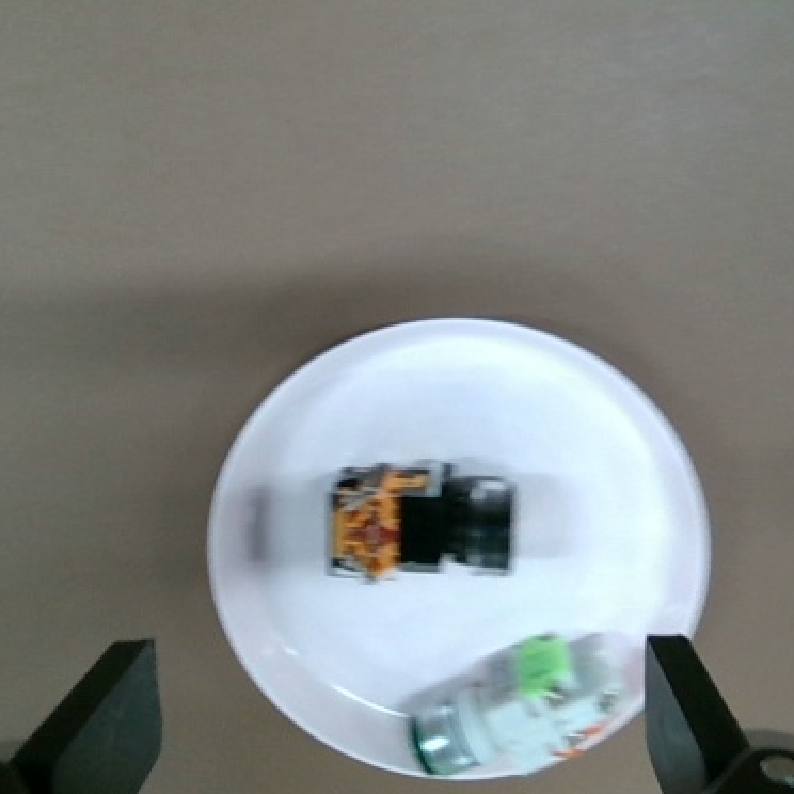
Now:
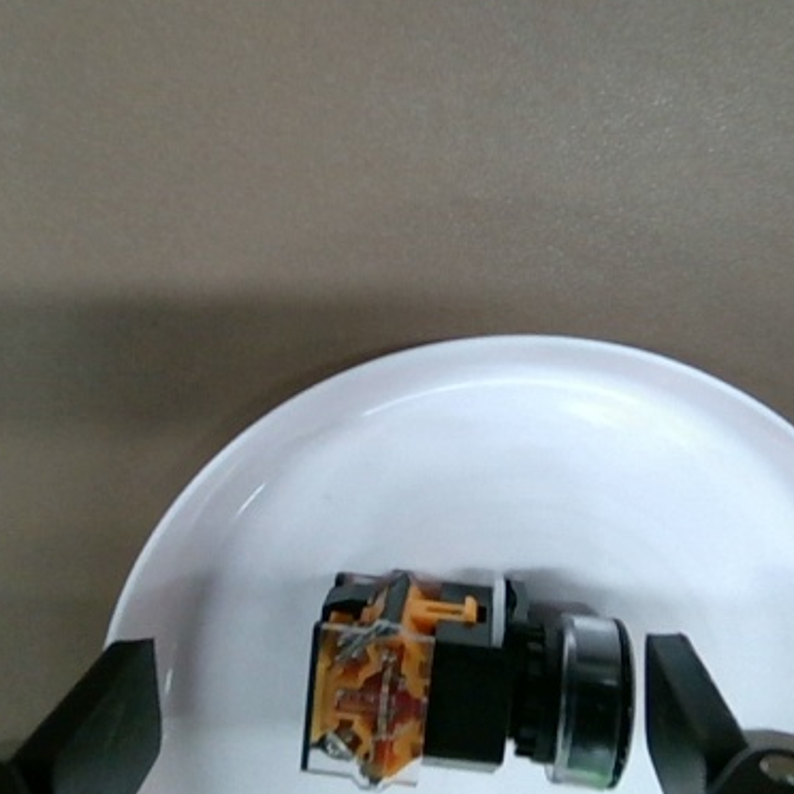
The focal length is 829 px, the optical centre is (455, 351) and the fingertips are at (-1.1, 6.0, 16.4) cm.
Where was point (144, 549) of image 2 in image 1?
[227, 461]
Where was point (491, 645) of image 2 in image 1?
[433, 496]
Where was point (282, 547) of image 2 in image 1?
[309, 454]
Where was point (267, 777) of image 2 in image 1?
[309, 584]
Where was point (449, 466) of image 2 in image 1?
[405, 398]
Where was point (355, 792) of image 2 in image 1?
[361, 586]
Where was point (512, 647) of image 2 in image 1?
[446, 497]
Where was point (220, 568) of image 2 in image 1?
[273, 469]
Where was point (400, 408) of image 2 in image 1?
[374, 365]
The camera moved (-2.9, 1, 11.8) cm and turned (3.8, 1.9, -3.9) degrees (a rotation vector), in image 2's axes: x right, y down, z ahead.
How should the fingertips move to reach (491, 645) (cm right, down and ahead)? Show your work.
Match in image 1: (433, 496)
Lens distortion: small
With the camera's turn undone = (433, 496) rotated by (-3.8, -1.9, 3.9) degrees = (393, 551)
Shift in x = 393 - 491 = -98 px
Pixels from centre = 393 - 455 = -62 px
Depth = (focal length * move right - pixels from centre * move ahead) / shift = (829 * (-2.9) - (-62) * 11.8) / (-98) = (-2404.1 - (-731.6)) / (-98) = -1672.5 / (-98) = 17.1 cm
Right of the camera = (x - centre x) * depth / focal length = (491 - 455) * 17.1 / 829 = 0.7 cm
Down from the camera = (y - centre y) * depth / focal length = (645 - 351) * 17.1 / 829 = 6.1 cm
From the fingertips = (right, down, depth) - fingertips = (0.7, 6.1, 17.1) - (-1.1, 6.0, 16.4) = (1.8, 0.1, 0.7) cm
Would closing now pinch that exact spot? maybe
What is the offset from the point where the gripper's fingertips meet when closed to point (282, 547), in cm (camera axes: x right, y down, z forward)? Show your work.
Match in image 1: (309, 454)
Lens distortion: small
With the camera's turn undone = (309, 454) rotated by (-3.8, -1.9, 3.9) degrees = (270, 500)
Shift in y = 500 - 547 = -47 px
Pixels from centre = 500 - 351 = 149 px
Depth = (focal length * move down - pixels from centre * move ahead) / shift = (829 * 1 - 149 * 11.8) / (-47) = (829 - 1758.2) / (-47) = -929.2 / (-47) = 19.8 cm
Right of the camera = (x - centre x) * depth / focal length = (282 - 455) * 19.8 / 829 = -4.1 cm
Down from the camera = (y - centre y) * depth / focal length = (547 - 351) * 19.8 / 829 = 4.7 cm
From the fingertips = (right, down, depth) - fingertips = (-4.1, 4.7, 19.8) - (-1.1, 6.0, 16.4) = (-3.0, -1.3, 3.4) cm
Would closing now pinch that exact spot? no
